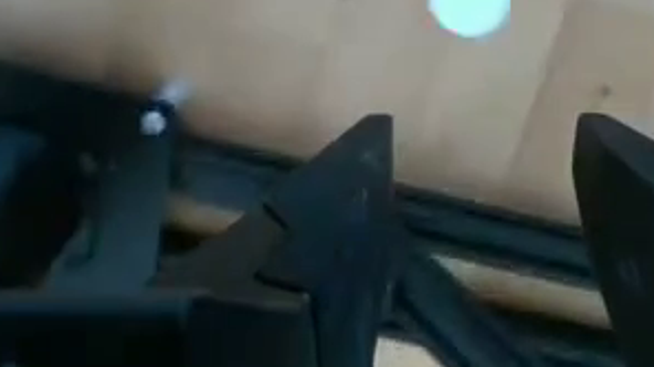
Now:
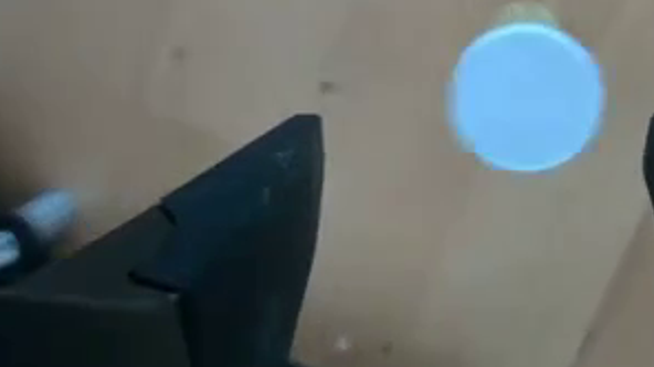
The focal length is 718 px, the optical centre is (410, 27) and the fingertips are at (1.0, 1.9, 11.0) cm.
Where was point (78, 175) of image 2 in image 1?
[190, 67]
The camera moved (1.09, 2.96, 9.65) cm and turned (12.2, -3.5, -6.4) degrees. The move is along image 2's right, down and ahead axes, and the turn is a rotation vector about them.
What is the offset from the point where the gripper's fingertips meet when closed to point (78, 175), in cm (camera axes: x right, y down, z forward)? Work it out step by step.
In image 1: (190, 67)
Lens distortion: small
Corrected for the turn = (190, 67) rotated by (-12.2, 3.5, 6.4) degrees = (219, 199)
Disparity in x = 219 - 78 = 141 px
Pixels from centre = 219 - 410 = -191 px
Depth = (focal length * move right - pixels from centre * move ahead) / disparity = (718 * 1.09 - (-191) * 9.65) / 141 = (782.62 - (-1843.15)) / 141 = 2625.77 / 141 = 18.6 cm
Right of the camera = (x - centre x) * depth / focal length = (78 - 410) * 18.6 / 718 = -8.6 cm
Down from the camera = (y - centre y) * depth / focal length = (175 - 27) * 18.6 / 718 = 3.8 cm
From the fingertips = (right, down, depth) - fingertips = (-8.6, 3.8, 18.6) - (1.0, 1.9, 11.0) = (-9.6, 1.9, 7.6) cm
Between the fingers? no
